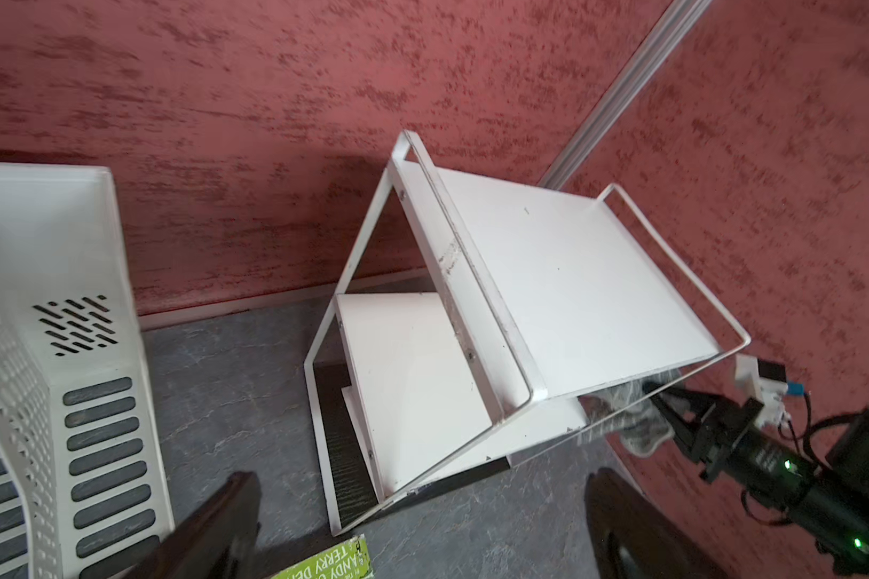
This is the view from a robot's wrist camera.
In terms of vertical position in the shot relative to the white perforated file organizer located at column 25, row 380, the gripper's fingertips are further down.
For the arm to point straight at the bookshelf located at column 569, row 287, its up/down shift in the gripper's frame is 4.5 cm down.
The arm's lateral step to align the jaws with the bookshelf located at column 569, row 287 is 11.8 cm right.
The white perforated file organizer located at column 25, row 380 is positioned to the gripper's left.
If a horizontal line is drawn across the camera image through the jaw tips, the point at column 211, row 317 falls above it.
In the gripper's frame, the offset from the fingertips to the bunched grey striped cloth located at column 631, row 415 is 25.6 cm right, 24.8 cm down and 26.4 cm forward.
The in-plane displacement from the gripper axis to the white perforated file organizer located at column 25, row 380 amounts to 35.7 cm left and 13.0 cm down.
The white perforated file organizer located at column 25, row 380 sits 32.1 cm from the camera.
